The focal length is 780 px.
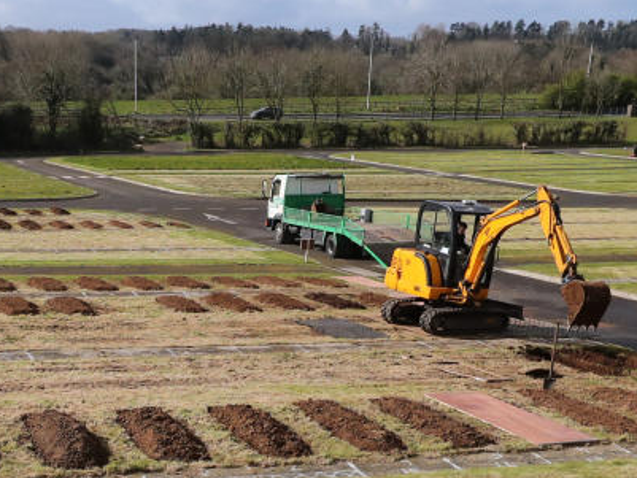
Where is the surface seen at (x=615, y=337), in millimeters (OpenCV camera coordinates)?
(7026, 2445, 24162)

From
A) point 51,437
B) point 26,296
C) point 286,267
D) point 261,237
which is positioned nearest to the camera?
point 51,437

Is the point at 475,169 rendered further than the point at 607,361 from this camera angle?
Yes

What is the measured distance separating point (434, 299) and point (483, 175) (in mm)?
48842

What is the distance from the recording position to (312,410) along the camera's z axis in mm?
14744

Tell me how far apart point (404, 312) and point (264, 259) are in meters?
9.63

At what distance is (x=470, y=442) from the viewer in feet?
47.2

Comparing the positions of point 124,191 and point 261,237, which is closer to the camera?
point 261,237

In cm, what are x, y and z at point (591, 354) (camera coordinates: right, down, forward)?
(570, 257, 2125)

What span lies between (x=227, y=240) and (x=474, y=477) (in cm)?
2309

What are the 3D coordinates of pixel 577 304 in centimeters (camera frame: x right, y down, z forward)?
(485, 127, 1890)

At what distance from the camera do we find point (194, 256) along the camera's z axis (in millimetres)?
30887

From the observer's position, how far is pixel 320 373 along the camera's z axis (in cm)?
1745

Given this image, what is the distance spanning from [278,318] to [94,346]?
226 inches

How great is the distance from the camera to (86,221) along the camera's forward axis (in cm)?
3709

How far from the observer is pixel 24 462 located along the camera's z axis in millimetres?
11257

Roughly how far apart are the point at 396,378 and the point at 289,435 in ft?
15.1

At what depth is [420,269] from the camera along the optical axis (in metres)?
22.5

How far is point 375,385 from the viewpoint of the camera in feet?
55.8

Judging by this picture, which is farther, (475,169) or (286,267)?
(475,169)

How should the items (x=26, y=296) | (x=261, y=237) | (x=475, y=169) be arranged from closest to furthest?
(x=26, y=296), (x=261, y=237), (x=475, y=169)

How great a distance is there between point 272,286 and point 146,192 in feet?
87.1

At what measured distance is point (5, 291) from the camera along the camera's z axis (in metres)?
22.2
